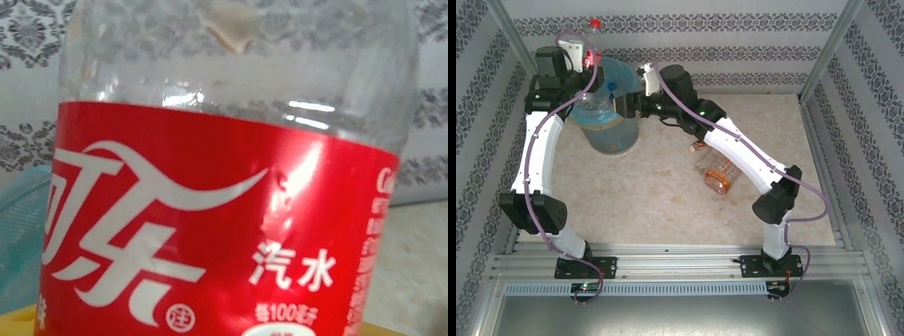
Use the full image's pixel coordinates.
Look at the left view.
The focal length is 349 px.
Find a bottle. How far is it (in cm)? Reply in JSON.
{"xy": [223, 243], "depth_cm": 4.8}
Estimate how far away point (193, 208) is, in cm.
4.9
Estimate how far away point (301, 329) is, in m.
0.051
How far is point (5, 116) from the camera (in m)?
0.368
